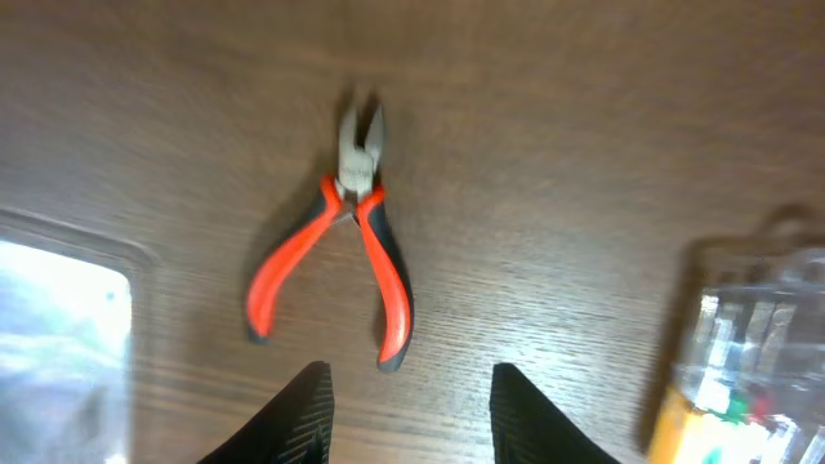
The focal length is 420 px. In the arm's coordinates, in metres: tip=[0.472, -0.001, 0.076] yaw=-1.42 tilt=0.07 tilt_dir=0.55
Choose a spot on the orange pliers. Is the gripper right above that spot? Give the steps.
Orange pliers: at (359, 159)
Spot straight below the gripper: (415, 242)
Gap right in the picture ≈ -0.021 m
Gap up in the picture ≈ 0.036 m
Picture right, in the arm's axes = (cos(yaw), sin(yaw)) = (cos(-1.42), sin(-1.42)) = (0.150, -0.989)
Picture up, in the arm's axes = (-sin(yaw), cos(yaw)) = (0.989, 0.150)
Move = gap right × picture right + gap up × picture up = -0.021 × (0.150, -0.989) + 0.036 × (0.989, 0.150) = (0.032, 0.026) m
New position = tip + move = (0.472, -0.001) + (0.032, 0.026) = (0.504, 0.025) m
Distance to move = √(0.032² + 0.026²) = 0.041 m
Lined up (within 0.02 m)? 0.041 ≥ 0.02, so no
